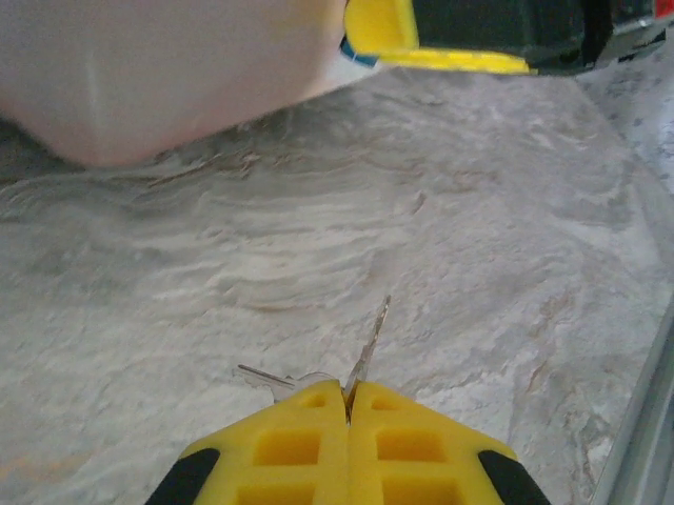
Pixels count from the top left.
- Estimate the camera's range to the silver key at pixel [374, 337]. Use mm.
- 202 millimeters
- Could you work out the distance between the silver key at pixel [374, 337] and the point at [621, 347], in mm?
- 237 millimeters
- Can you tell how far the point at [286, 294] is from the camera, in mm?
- 196 millimeters
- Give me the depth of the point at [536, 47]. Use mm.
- 109 millimeters
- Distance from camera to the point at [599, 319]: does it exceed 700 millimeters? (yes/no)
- No
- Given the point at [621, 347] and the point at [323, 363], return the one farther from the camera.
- The point at [621, 347]
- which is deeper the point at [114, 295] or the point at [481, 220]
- The point at [481, 220]
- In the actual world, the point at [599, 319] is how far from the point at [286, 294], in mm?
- 265 millimeters
